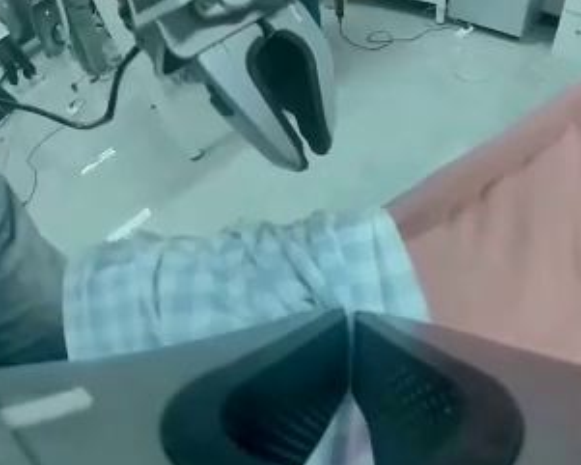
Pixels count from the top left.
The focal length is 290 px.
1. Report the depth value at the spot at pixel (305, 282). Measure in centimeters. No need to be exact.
About 15 cm
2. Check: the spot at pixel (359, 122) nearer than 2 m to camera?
Yes
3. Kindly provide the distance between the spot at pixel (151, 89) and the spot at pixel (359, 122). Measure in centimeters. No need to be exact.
About 78 cm
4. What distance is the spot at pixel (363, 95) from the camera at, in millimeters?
About 1152 mm
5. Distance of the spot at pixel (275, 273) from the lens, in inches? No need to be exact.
About 6 in
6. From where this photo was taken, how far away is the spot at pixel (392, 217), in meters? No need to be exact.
About 0.15 m
